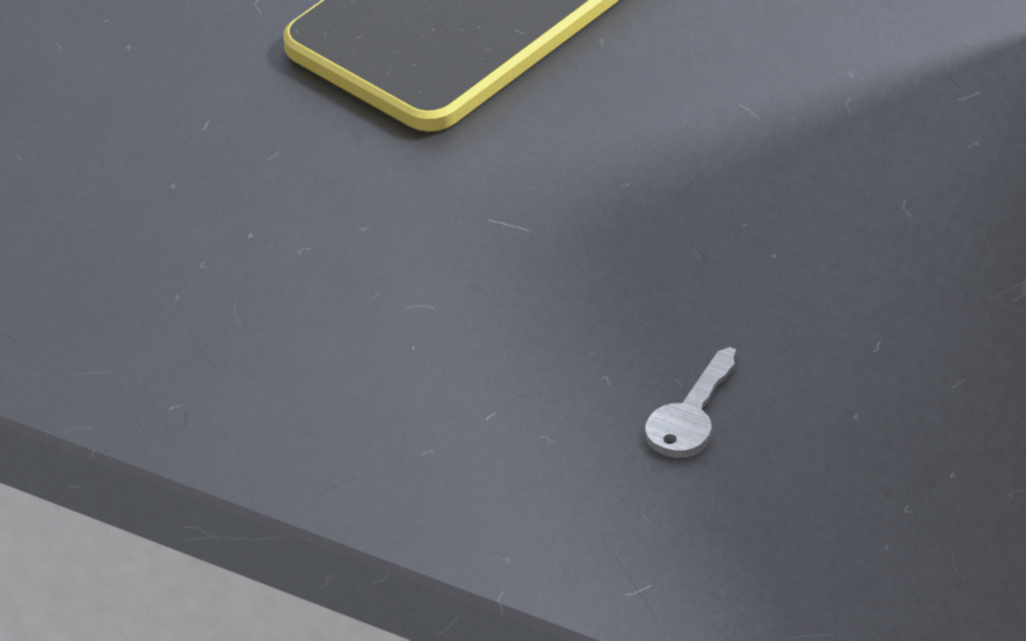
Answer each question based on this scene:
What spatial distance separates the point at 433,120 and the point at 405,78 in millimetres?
20

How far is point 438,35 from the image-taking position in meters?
1.098

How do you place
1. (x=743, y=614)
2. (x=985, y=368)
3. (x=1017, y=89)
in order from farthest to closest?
(x=1017, y=89)
(x=985, y=368)
(x=743, y=614)

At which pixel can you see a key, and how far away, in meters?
(689, 413), 0.979 meters

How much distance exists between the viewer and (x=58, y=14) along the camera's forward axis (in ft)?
3.697

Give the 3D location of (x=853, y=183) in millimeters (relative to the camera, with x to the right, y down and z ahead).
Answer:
(104, -42, 1051)

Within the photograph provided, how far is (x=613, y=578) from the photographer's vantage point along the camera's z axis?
939 millimetres

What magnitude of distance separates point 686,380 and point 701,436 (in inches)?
1.02

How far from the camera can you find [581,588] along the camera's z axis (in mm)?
937

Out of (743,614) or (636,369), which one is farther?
(636,369)

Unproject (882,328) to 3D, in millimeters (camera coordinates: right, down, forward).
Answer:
(108, 2, 1005)

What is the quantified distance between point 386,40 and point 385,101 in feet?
0.091

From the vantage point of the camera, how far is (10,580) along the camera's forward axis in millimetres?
1811

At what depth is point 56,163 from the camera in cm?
107.3

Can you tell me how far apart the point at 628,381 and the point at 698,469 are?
4.0cm

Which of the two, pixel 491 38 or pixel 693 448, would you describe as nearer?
pixel 693 448

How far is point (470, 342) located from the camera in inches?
39.68

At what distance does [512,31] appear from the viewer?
1098mm
